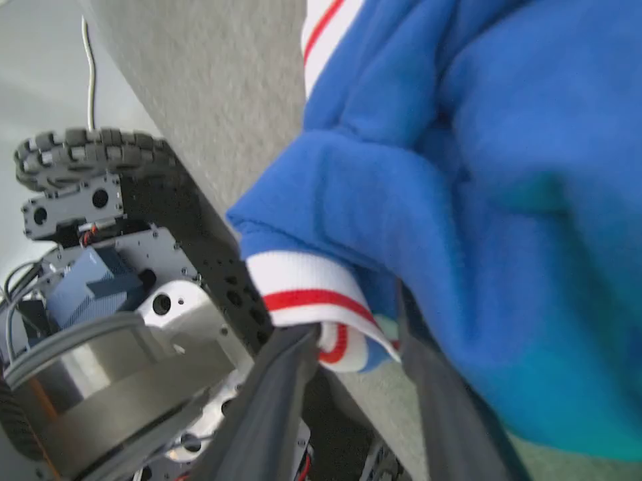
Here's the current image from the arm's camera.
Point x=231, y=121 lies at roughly 158 mm from the camera.
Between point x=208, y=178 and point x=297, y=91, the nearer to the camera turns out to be point x=297, y=91.
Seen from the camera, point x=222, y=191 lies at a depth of 175 mm.
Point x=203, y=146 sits 175 mm from the camera.
